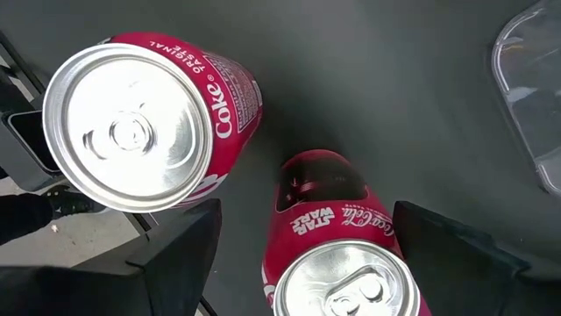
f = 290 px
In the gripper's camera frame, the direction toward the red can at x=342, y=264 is down.
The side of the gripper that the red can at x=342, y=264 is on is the right.
